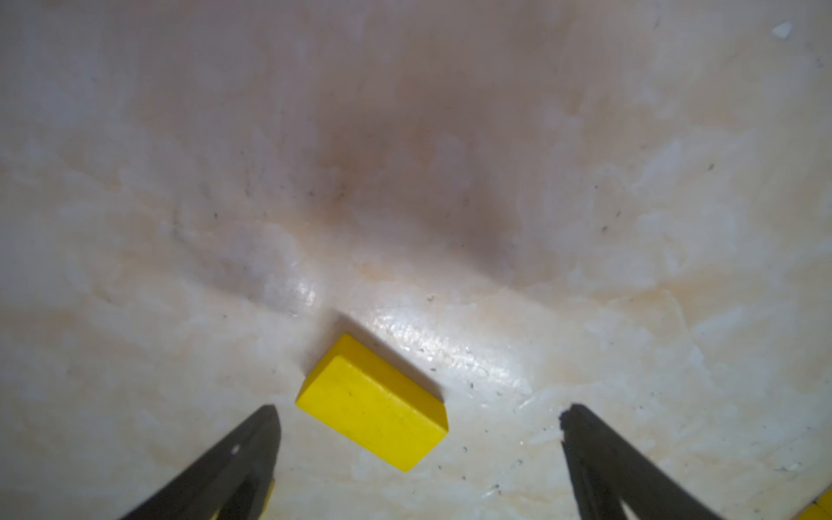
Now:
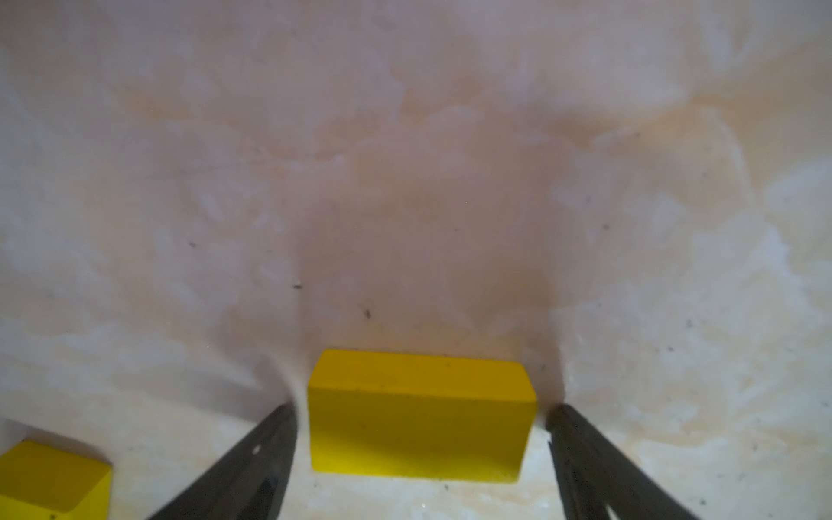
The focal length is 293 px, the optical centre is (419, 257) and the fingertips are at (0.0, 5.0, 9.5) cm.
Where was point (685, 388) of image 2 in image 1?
[648, 429]
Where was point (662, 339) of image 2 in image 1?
[637, 402]
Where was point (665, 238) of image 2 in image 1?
[642, 350]
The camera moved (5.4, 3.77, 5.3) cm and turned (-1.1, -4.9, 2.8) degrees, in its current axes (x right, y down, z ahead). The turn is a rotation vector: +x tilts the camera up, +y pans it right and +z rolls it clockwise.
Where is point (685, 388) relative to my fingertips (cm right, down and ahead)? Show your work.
Match in image 1: (648, 429)
Lens distortion: small, but non-square pixels can throw off triangulation
Depth by eye ≈ 9.2 cm
Right of the camera ≈ 8.4 cm
Down from the camera ≈ 3.8 cm
From the fingertips = (right, down, depth) - fingertips = (8.4, 3.8, 9.2) - (0.0, 5.0, 9.5) = (8.4, -1.2, -0.3) cm
Between the fingers? no
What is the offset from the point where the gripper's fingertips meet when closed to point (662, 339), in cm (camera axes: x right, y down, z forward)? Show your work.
Match in image 1: (637, 402)
Lens distortion: small, but non-square pixels can throw off triangulation
Depth by eye ≈ 8.7 cm
Right of the camera = (x - centre x) · depth / focal length = (662 - 419) · 8.7 / 293 = 7.2 cm
Down from the camera = (y - centre y) · depth / focal length = (339 - 257) · 8.7 / 293 = 2.4 cm
From the fingertips = (right, down, depth) - fingertips = (7.2, 2.4, 8.7) - (0.0, 5.0, 9.5) = (7.2, -2.6, -0.8) cm
Between the fingers? no
